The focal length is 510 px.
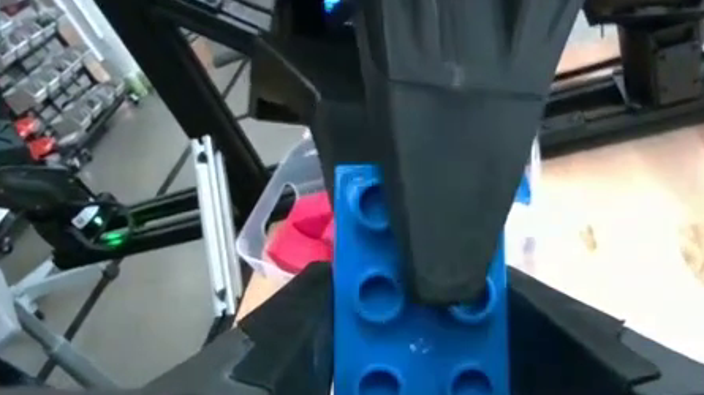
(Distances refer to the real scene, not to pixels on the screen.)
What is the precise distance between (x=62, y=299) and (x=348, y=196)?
101.39 inches

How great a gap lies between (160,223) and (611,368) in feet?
1.813

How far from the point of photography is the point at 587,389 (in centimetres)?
6.7

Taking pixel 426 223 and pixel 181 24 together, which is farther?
pixel 181 24

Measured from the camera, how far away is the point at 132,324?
6.376 ft

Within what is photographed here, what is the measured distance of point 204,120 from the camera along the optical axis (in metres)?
0.433

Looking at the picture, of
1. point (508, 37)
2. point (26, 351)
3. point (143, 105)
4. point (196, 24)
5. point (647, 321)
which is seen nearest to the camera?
point (508, 37)

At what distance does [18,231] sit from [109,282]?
1103mm

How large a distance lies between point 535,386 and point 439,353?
0.016 meters

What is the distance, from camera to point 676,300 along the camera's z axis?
28.0 centimetres

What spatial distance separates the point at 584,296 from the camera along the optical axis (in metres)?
0.306

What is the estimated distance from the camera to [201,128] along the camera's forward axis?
0.438 metres

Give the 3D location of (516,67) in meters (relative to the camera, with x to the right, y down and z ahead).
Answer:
(0.027, -0.021, 0.083)

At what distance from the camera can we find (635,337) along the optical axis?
0.070 m

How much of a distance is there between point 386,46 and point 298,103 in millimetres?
59

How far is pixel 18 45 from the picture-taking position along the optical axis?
339.4 centimetres

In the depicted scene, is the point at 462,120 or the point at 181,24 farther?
the point at 181,24

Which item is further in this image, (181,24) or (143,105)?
(143,105)

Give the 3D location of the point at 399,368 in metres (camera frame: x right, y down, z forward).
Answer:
(0.008, 0.030, 0.089)

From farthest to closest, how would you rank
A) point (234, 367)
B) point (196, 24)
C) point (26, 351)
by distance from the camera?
point (26, 351), point (196, 24), point (234, 367)

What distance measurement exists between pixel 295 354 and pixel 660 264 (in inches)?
11.86

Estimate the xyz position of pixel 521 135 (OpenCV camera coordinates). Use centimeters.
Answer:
(2.8, -1.0, 8.4)

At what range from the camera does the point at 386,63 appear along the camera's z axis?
7.9cm
